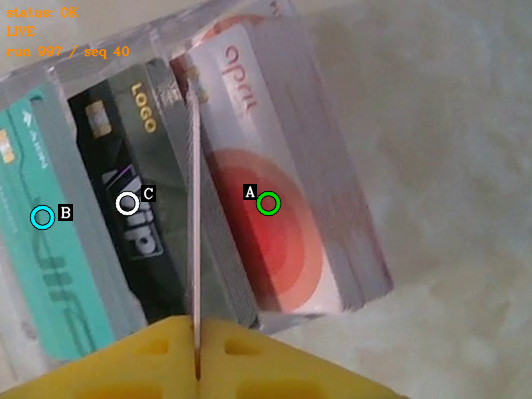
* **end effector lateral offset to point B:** 47 millimeters to the left
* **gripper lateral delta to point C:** 21 millimeters to the left
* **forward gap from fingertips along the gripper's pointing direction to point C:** 85 millimeters
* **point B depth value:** 178 millimeters
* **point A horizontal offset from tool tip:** 23 millimeters to the right
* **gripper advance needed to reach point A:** 71 millimeters
